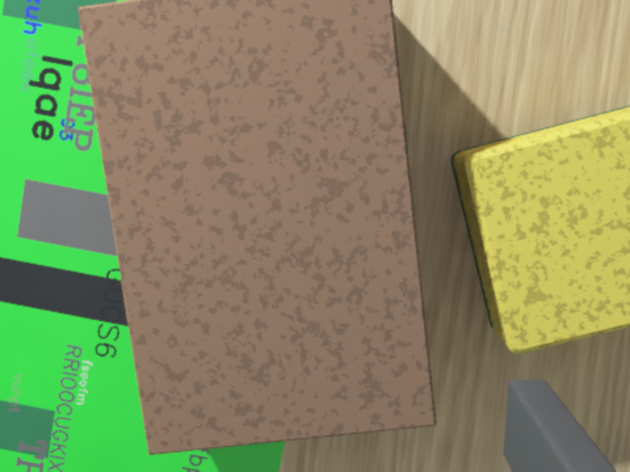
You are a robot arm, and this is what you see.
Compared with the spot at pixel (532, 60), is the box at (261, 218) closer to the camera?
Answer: Yes
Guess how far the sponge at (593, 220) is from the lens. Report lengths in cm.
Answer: 25.7 cm
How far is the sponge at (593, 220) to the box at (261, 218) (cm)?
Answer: 10.8 cm
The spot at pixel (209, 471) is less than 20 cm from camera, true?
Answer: No
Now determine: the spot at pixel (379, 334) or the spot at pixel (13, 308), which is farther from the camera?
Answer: The spot at pixel (13, 308)
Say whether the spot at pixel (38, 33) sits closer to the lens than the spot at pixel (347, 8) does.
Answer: No
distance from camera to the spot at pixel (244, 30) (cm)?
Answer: 23.0 cm
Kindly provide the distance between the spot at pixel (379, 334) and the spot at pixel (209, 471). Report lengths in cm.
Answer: 10.7 cm
